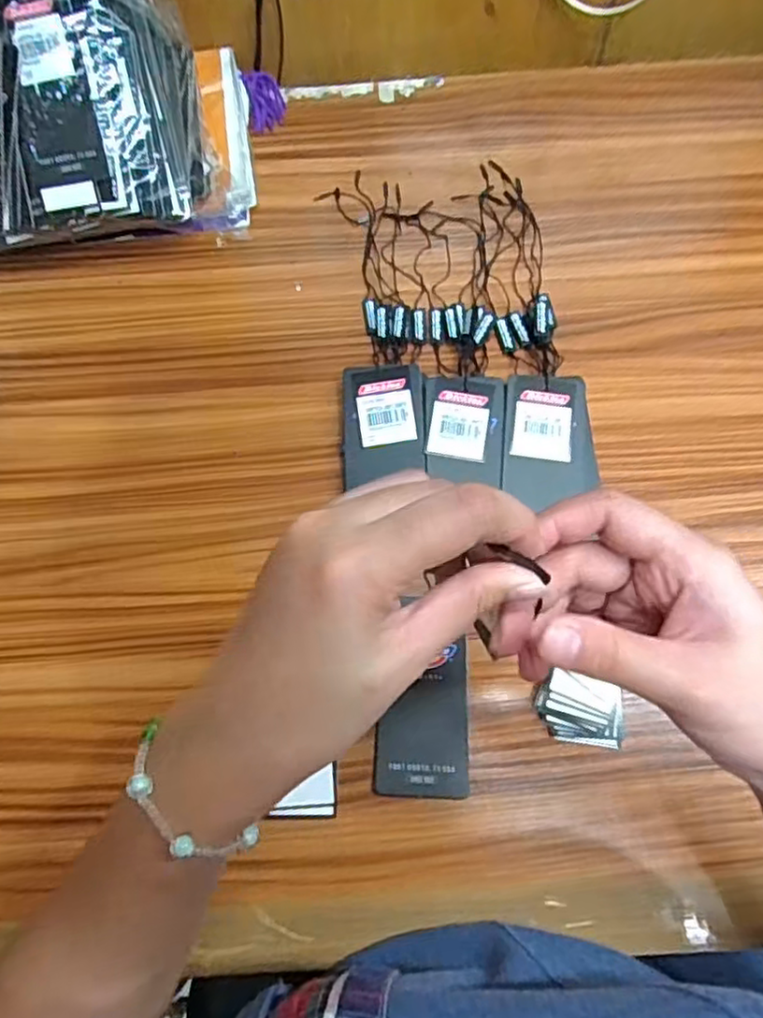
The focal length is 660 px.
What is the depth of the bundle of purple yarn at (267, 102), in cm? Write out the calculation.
Endpoints: (256, 70), (266, 133)
Actual size ≈ 5.0 cm
Size in the image = √((266 − 256)² + (133 − 70)²) = 64 px
Depth = focal length × actual size ÷ size in the image = 660 × 5.0 ÷ 64 = 51.6 cm
